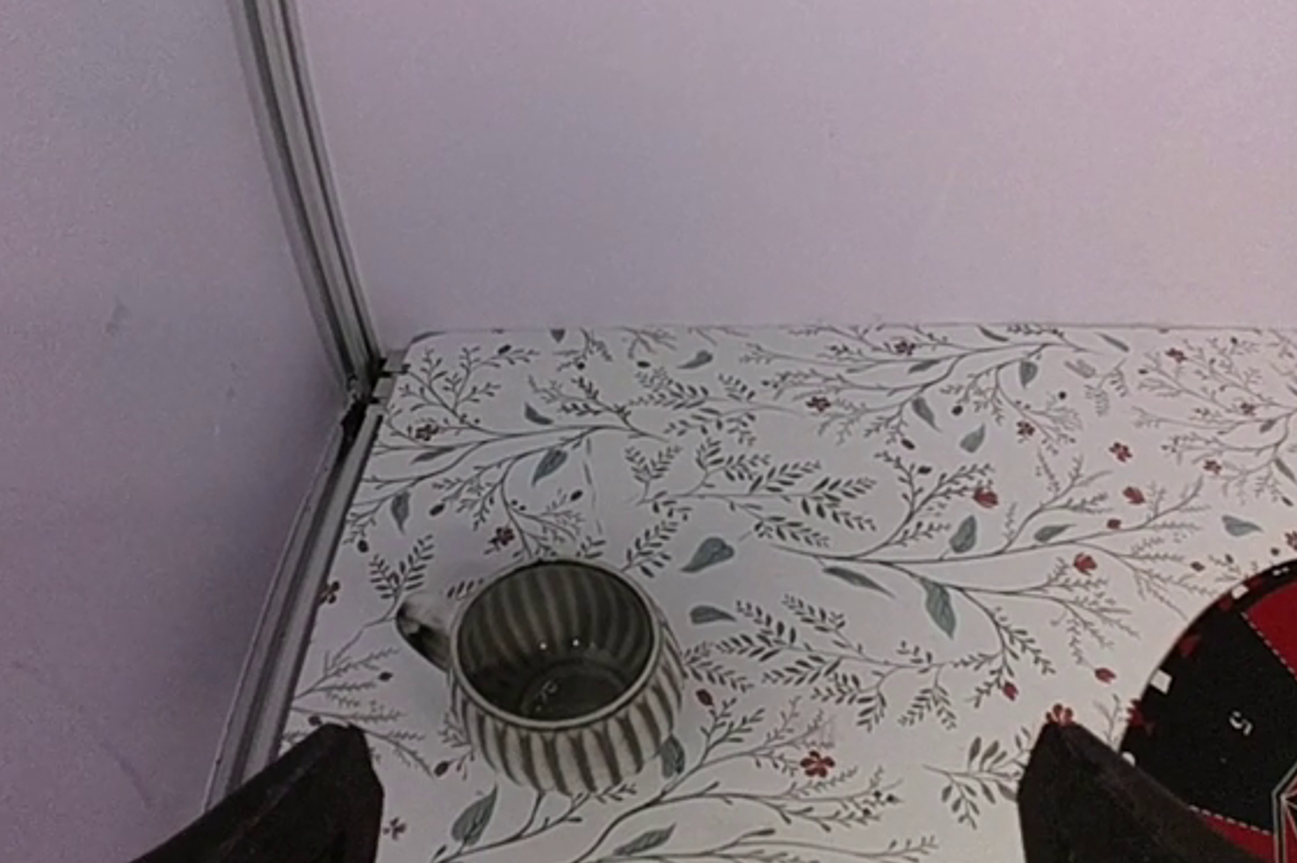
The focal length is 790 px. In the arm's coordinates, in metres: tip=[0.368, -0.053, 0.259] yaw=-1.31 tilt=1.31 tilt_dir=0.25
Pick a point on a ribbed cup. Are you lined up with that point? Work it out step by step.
Ribbed cup: at (560, 673)
Where the gripper would land, going straight down: below the picture
Gap right in the picture: about -0.061 m
Gap up in the picture: about 0.140 m
Picture right, in the arm's axes = (cos(yaw), sin(yaw)) = (cos(-1.31), sin(-1.31)) = (0.258, -0.966)
Picture up, in the arm's axes = (-sin(yaw), cos(yaw)) = (0.966, 0.258)
Move = gap right * picture right + gap up * picture up = -0.061 * (0.258, -0.966) + 0.140 * (0.966, 0.258) = (0.120, 0.095) m
New position = tip + move = (0.368, -0.053) + (0.120, 0.095) = (0.488, 0.042) m
Distance to move = sqrt(0.120^2 + 0.095^2) = 0.153 m
Lined up (within 0.02 m)? 0.153 >= 0.02, so no
